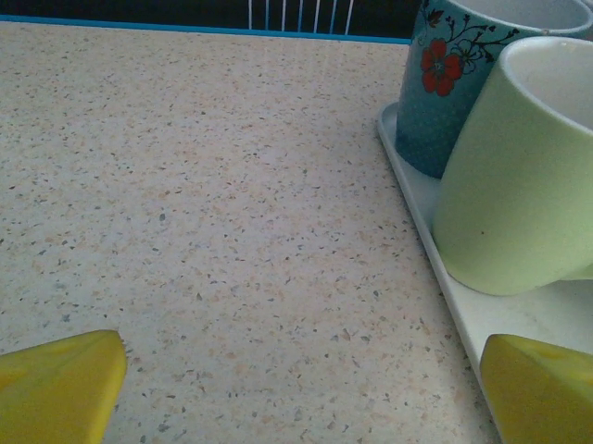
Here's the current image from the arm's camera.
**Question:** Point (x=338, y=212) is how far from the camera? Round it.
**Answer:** approx. 22 centimetres

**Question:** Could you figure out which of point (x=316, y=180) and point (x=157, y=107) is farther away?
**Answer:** point (x=157, y=107)

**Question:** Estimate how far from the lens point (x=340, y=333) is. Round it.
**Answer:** approx. 17 centimetres

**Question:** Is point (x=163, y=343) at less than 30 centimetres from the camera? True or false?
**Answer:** true

